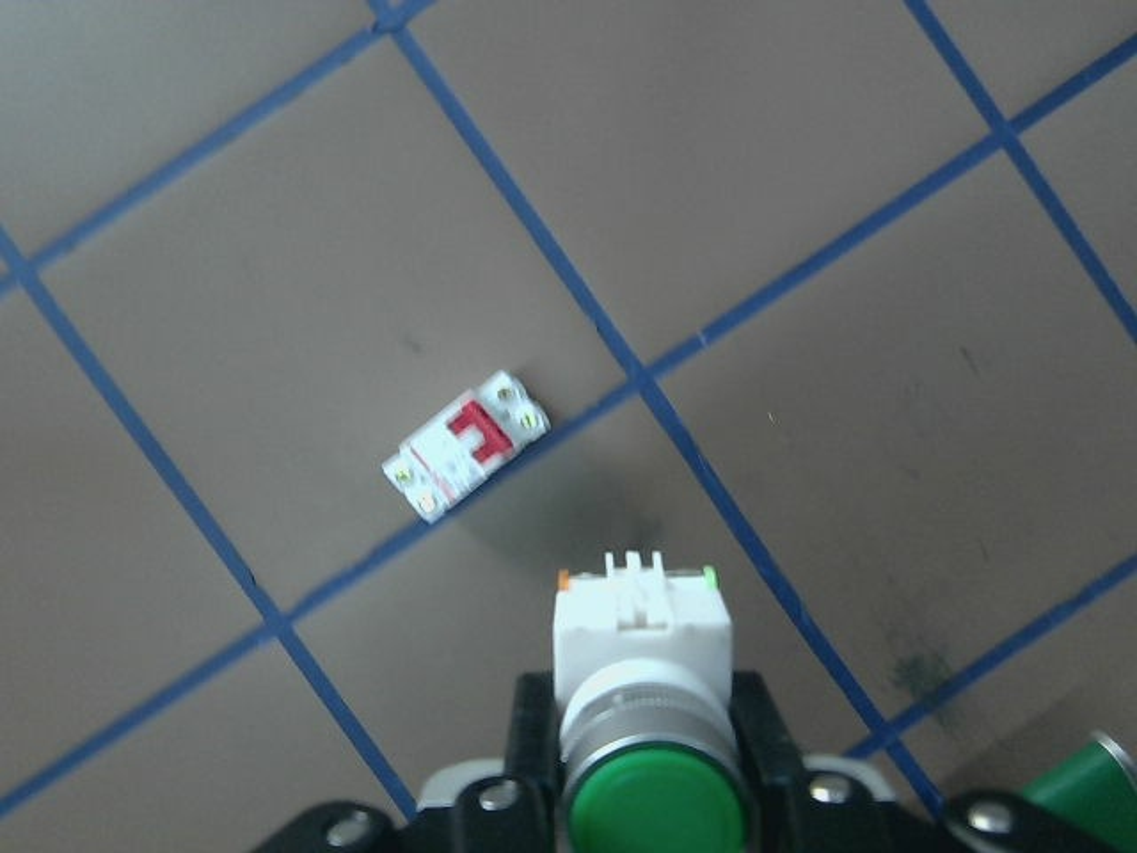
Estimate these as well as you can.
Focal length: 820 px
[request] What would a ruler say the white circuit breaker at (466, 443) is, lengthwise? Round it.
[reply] 3 in
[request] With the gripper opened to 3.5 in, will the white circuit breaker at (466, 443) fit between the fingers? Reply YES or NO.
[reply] YES
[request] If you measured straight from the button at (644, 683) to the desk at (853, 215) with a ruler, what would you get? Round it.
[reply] 15 in
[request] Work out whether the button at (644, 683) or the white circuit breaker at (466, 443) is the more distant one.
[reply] the white circuit breaker
